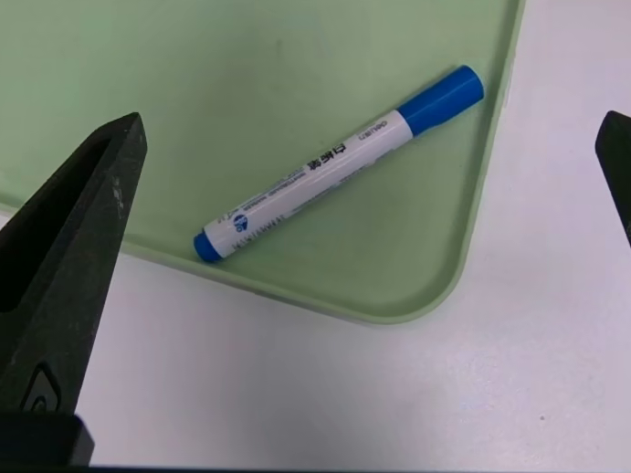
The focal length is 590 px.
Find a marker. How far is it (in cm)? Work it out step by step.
Location: (338, 163)
Endpoints: (196, 253), (480, 77)
Span in the image = sqrt((480 - 196)^2 + (253 - 77)^2) = 334 px
Real span ≈ 14.5 cm
Distance = focal length * real span / span in the image = 590 * 14.5 / 334 = 25.6 cm
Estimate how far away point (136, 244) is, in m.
0.275
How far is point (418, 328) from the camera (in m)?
0.255
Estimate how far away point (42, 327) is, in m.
0.074
